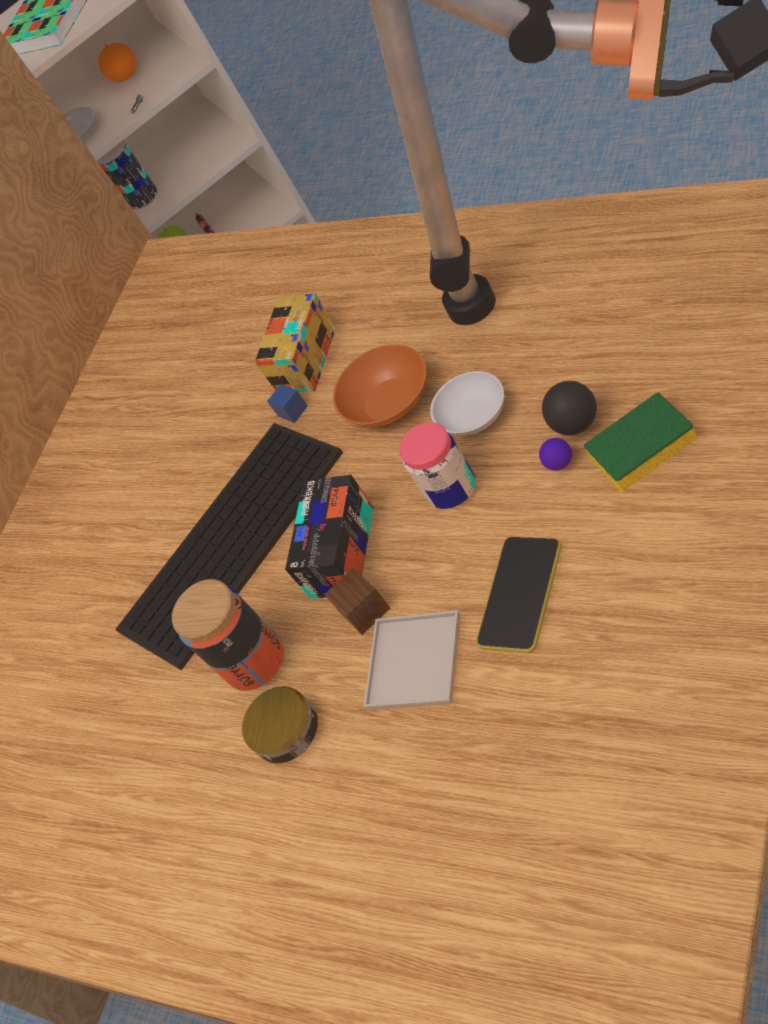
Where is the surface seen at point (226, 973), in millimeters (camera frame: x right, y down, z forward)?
(-166, 487, 1334)

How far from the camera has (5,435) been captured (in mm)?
1882

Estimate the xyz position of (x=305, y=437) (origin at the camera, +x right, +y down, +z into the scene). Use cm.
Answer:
(-10.7, -10.1, 171.7)

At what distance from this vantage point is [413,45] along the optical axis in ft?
4.61

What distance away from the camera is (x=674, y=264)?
64.79 inches

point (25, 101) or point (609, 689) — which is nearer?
point (609, 689)

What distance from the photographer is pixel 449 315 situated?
1.74 metres

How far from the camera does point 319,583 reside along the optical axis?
5.042 feet

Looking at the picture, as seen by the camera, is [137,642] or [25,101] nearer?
[137,642]

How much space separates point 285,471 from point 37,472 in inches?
18.13

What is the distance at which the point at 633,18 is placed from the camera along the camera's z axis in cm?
137.4

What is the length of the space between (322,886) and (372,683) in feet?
0.78

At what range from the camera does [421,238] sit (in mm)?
1876

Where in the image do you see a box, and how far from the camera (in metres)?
(296, 342), 1.743 metres

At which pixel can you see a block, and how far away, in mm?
[357, 601], 1481 mm

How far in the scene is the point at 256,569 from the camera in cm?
163.4

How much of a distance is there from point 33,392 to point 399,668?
2.666 ft

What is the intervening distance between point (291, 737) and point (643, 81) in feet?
2.71

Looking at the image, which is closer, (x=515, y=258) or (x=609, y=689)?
(x=609, y=689)
